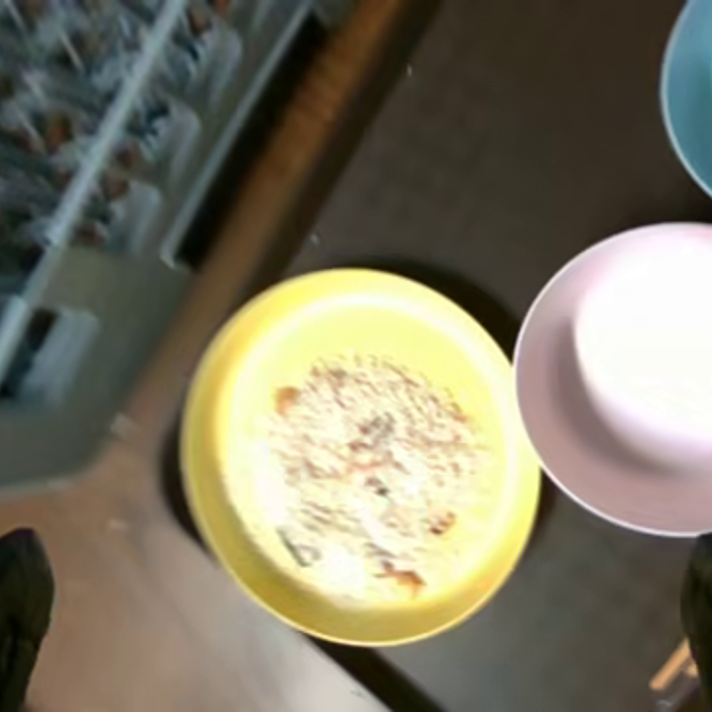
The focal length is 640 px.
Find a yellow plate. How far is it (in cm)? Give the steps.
Location: (339, 309)
Endpoints: (305, 277), (408, 641)
Size in the image = sqrt((408 - 305)**2 + (641 - 277)**2) = 378 px
Real size ~ 18.7 cm
Depth = focal length * real size / size in the image = 640 * 18.7 / 378 = 31.7 cm
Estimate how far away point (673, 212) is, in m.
0.284
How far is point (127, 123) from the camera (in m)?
0.268
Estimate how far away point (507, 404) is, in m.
0.303
